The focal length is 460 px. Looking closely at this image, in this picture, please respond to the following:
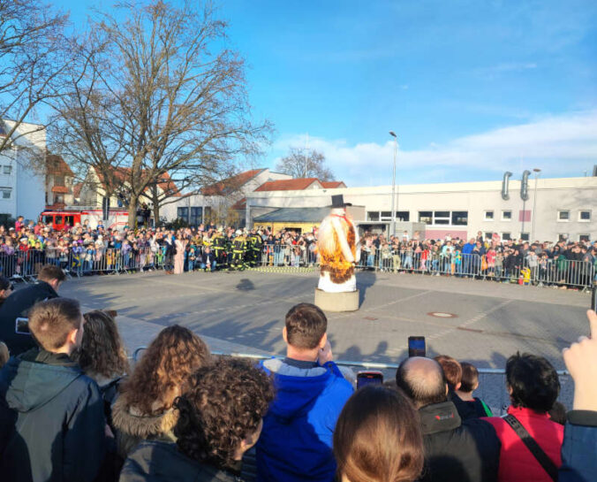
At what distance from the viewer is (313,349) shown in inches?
117

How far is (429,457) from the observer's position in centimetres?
237

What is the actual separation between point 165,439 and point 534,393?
1.97m

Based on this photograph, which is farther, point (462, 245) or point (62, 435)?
point (462, 245)

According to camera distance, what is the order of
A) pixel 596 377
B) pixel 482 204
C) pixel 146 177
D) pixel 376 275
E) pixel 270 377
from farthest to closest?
pixel 482 204
pixel 146 177
pixel 376 275
pixel 270 377
pixel 596 377

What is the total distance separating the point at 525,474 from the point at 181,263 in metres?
18.1

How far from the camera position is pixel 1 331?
167 inches

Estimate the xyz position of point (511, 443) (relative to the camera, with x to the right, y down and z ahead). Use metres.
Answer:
(1.10, 1.04, 2.39)

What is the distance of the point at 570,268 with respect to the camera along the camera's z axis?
55.9 ft

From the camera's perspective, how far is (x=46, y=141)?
2280 centimetres

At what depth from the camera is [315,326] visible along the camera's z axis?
9.89 feet

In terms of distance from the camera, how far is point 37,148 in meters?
20.9

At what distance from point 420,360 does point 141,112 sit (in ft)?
79.9

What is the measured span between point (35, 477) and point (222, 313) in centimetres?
881

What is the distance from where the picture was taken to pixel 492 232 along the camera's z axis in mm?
30578

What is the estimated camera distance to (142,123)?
79.8ft

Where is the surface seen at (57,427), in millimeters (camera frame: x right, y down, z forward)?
(-1251, 969, 2402)

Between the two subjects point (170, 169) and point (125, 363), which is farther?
point (170, 169)

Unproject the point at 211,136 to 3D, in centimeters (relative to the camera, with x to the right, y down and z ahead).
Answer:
(-482, -577, 2559)

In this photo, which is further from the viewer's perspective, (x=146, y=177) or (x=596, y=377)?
(x=146, y=177)

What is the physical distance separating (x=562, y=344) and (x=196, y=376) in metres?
9.17

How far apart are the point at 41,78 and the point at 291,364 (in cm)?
1749

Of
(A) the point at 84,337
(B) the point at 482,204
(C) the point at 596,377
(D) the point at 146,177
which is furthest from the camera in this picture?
(B) the point at 482,204
